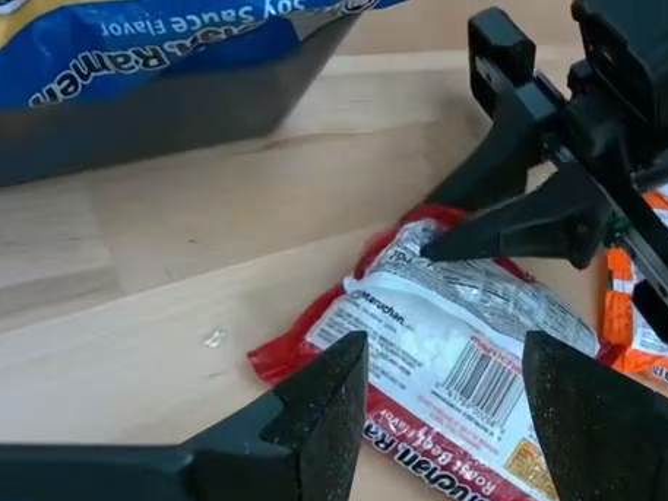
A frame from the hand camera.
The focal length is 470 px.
Compute the displacement from the fingertips to the small dark bin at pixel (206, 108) in the end-effector frame. In mm, please.
80 mm to the left, then 51 mm up, then 81 mm forward.

How far to the left or right of where the gripper is pointing is the packet at pixel (446, 314) (mm)?
9 mm to the right.

